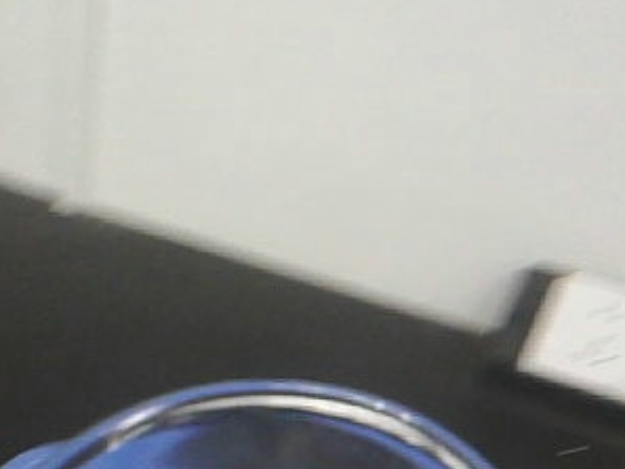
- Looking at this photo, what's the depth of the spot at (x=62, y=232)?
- 942 millimeters
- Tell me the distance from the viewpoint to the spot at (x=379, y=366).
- 777 millimeters
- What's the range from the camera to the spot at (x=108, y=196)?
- 984 millimeters
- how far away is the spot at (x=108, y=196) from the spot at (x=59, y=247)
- 91 millimeters
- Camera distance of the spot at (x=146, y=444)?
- 114 millimeters
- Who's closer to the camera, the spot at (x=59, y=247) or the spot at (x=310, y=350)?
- the spot at (x=310, y=350)
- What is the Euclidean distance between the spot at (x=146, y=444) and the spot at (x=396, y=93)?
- 729 millimeters
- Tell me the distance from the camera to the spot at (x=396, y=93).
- 826 millimeters
